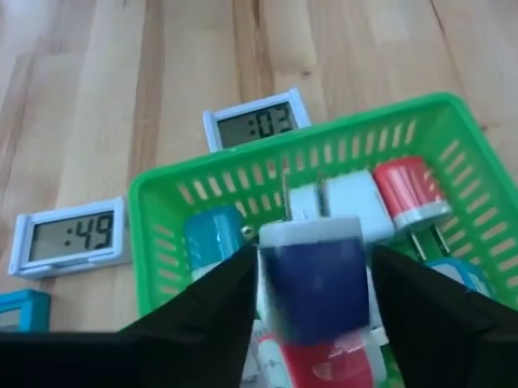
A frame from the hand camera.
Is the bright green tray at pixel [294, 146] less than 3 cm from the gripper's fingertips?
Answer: nope
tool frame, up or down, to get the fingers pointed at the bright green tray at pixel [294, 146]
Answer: up
